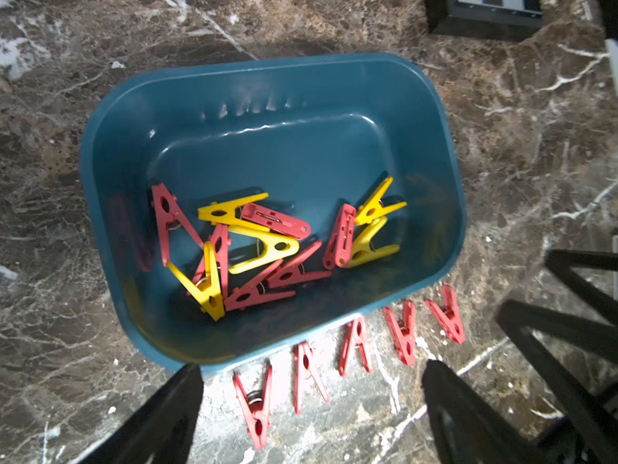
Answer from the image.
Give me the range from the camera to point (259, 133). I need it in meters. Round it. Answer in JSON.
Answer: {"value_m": 0.22}
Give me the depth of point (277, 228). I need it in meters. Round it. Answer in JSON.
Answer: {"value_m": 0.21}
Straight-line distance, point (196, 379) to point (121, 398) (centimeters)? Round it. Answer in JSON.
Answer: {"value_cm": 15}
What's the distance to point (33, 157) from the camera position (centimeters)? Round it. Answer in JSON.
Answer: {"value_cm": 18}
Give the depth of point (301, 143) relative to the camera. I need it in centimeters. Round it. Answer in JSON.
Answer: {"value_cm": 23}
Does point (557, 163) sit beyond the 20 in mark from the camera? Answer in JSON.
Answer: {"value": false}
